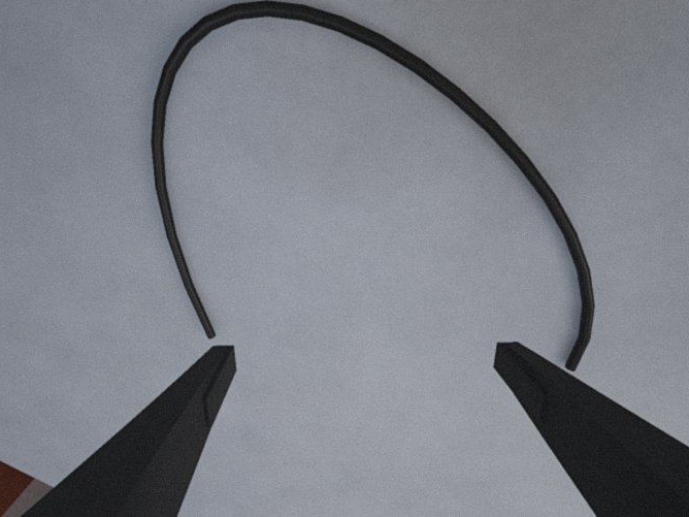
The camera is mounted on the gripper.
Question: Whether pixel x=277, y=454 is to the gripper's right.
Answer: no

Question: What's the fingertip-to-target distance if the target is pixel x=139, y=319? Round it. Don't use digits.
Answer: eight inches

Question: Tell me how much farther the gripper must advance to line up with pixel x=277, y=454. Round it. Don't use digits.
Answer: five inches

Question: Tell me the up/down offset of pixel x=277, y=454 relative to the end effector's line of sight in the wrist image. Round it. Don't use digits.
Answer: down eight inches

